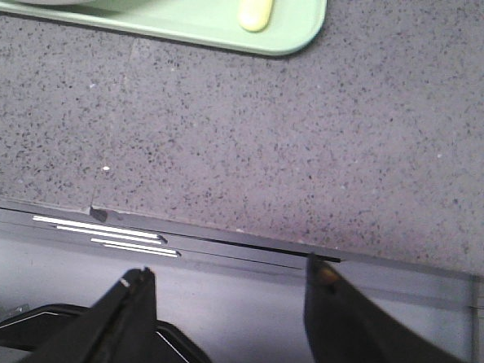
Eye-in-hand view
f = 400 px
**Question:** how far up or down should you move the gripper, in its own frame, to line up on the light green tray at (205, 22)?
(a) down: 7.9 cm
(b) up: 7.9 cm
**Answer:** (b)

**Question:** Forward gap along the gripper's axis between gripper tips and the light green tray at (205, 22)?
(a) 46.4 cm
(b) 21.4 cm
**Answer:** (b)

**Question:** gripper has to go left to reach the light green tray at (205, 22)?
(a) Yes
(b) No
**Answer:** (a)

